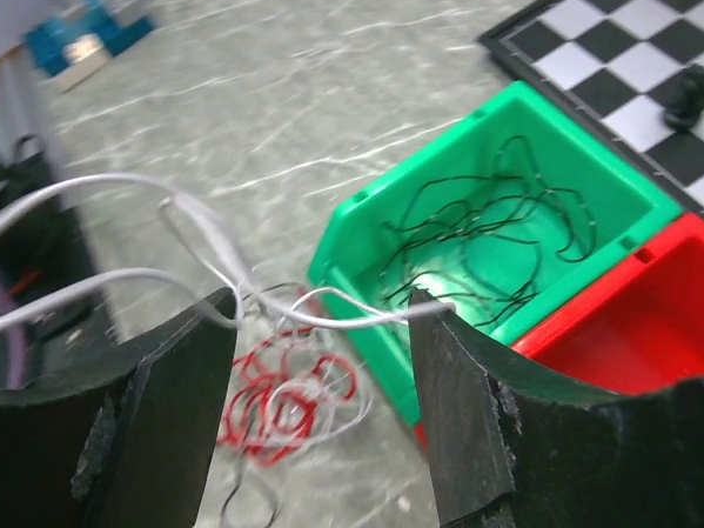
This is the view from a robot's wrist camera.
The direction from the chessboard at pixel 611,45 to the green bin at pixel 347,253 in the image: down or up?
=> down
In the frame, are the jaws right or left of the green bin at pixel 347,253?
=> left
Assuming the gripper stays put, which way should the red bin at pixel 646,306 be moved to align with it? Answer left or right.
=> left
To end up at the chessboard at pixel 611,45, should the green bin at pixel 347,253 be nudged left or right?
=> right
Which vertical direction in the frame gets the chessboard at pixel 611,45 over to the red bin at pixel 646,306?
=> down
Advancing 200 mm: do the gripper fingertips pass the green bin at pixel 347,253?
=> yes
